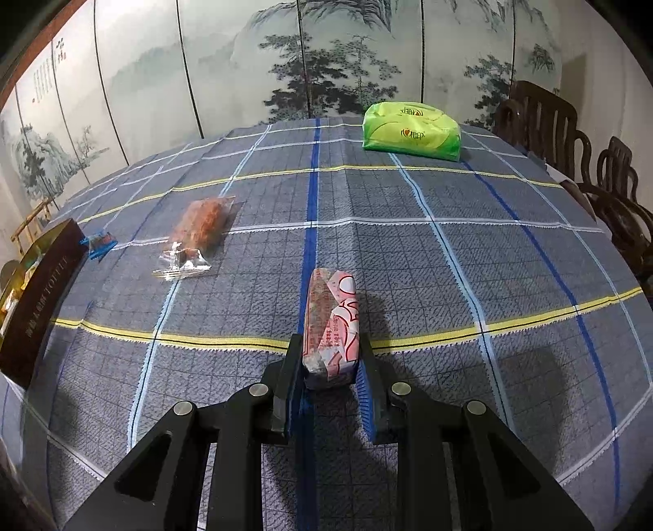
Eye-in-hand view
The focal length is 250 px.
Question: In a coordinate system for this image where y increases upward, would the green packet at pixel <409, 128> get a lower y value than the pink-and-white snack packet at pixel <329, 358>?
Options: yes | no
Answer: no

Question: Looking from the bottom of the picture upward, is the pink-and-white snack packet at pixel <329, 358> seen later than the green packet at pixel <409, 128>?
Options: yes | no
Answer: no

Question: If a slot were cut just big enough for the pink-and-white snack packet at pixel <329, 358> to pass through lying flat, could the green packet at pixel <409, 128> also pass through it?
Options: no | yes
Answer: no

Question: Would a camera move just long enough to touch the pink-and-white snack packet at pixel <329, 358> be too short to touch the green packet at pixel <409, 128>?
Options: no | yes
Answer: yes

